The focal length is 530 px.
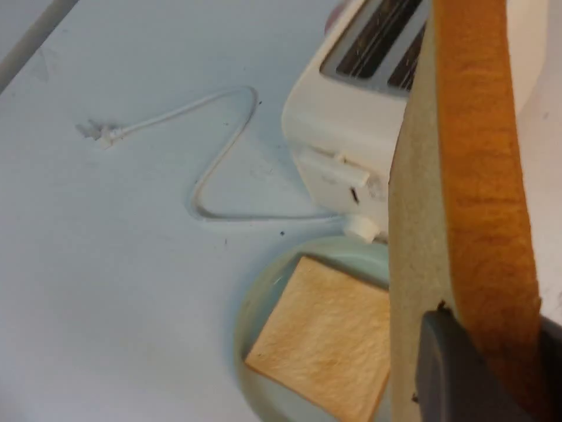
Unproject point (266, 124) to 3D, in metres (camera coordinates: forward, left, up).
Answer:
(0.631, 0.017, 0.102)

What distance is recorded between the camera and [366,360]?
431 millimetres

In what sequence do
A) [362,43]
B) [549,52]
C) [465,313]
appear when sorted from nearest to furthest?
[465,313], [362,43], [549,52]

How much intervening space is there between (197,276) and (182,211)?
0.295 feet

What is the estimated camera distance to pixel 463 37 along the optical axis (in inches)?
5.17

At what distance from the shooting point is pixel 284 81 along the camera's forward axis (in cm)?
65.7

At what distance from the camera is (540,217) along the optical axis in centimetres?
46.6

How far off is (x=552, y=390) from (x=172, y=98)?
67.8 centimetres

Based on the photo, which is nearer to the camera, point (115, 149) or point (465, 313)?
point (465, 313)

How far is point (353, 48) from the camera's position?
41.1 centimetres

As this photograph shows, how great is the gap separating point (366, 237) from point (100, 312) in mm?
311

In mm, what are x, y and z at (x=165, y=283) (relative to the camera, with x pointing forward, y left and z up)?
(566, 123, -78)

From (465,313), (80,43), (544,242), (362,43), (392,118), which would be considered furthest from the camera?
(80,43)

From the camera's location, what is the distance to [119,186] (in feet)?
2.182

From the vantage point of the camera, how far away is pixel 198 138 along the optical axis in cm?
65.8

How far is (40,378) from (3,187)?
309mm

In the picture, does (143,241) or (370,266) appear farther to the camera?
(143,241)

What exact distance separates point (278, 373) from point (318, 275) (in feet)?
0.307

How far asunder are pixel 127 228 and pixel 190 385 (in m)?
0.215

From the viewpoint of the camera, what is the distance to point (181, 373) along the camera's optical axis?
1.661ft

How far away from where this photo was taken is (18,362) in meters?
0.586

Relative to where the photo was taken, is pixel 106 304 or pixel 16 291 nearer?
pixel 106 304

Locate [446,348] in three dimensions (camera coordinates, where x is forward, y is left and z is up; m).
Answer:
(0.093, -0.029, -0.024)
